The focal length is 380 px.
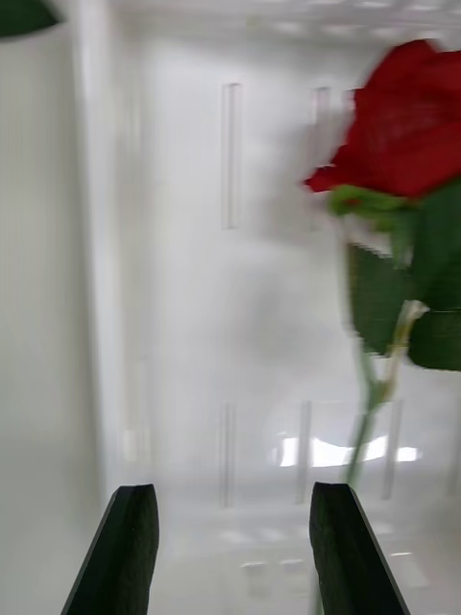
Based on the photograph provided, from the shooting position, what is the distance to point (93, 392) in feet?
0.755

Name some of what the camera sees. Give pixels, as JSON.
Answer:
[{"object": "red flower", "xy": [413, 125]}]

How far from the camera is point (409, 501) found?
0.255m

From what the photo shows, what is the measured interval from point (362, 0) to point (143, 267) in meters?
0.169

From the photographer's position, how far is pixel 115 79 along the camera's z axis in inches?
7.74

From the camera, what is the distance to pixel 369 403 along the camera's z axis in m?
0.241

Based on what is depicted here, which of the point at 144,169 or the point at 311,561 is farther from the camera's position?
the point at 311,561

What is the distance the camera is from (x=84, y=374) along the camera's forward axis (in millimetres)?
227

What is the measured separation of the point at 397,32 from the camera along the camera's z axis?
18.9 centimetres

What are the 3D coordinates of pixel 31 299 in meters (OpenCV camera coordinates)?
(-0.112, -0.005, 0.216)

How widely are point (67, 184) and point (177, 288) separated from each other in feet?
0.270

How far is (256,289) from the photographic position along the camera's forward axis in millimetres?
225

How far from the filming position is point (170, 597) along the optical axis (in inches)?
9.19

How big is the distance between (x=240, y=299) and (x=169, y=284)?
4.3cm

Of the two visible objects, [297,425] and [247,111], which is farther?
[297,425]

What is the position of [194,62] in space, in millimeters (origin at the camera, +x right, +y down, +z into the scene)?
(-16, -130, 198)

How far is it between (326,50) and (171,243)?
132mm
